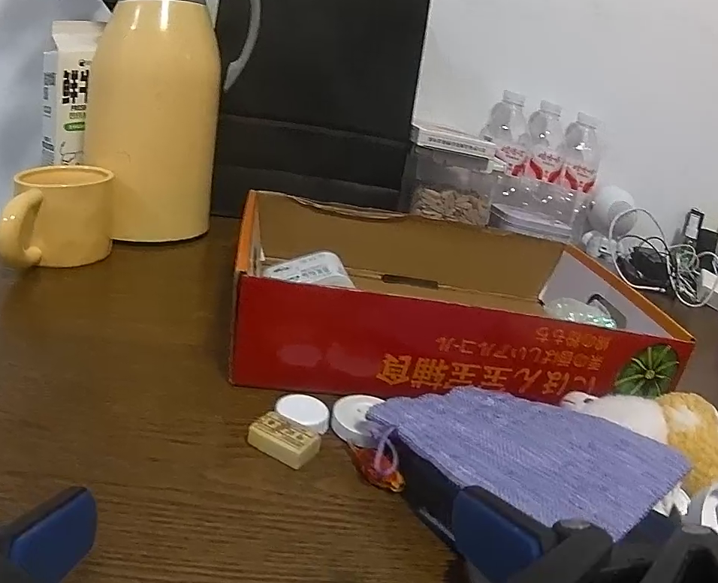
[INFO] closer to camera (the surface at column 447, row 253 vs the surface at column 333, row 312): the surface at column 333, row 312
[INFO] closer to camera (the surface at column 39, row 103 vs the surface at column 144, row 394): the surface at column 144, row 394
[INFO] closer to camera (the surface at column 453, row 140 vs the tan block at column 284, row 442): the tan block at column 284, row 442
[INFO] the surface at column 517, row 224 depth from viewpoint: 0.709 meters
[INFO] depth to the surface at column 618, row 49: 0.763 meters
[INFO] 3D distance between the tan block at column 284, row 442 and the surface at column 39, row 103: 0.693 meters
